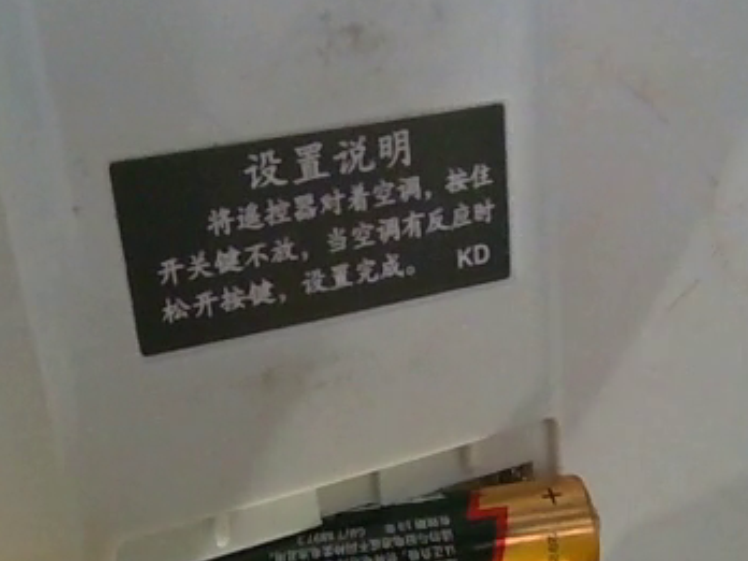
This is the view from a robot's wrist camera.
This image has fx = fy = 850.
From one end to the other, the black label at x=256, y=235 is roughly 37 mm.
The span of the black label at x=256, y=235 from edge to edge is 17 mm.
